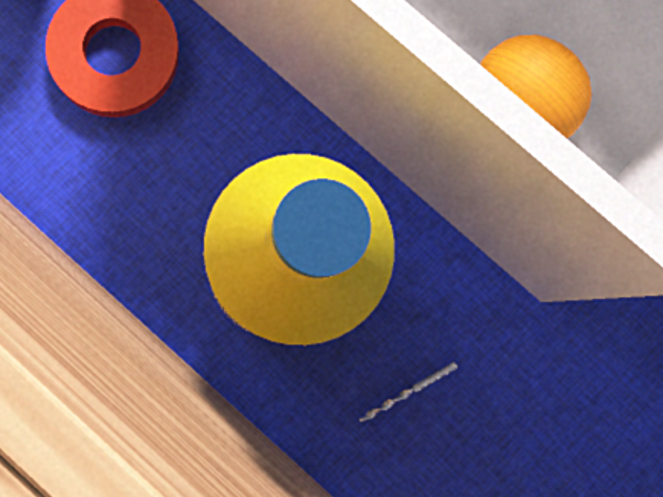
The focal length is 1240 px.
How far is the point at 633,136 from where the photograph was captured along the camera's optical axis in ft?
2.290

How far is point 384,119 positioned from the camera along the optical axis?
594 millimetres

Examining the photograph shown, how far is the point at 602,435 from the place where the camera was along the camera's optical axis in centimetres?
69.0

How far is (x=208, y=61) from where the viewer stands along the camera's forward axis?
2.240 ft

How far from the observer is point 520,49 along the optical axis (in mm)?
641

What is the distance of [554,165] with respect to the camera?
18.53 inches

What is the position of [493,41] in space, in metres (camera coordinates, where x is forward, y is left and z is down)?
(0.694, -0.090, -0.115)

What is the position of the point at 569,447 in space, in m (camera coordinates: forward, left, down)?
(0.688, -0.127, 0.106)

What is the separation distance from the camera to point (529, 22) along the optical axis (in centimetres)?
69.7

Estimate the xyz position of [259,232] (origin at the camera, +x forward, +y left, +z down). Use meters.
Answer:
(0.446, 0.026, -0.006)

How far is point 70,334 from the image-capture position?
0.331 metres

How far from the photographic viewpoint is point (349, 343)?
0.681 meters
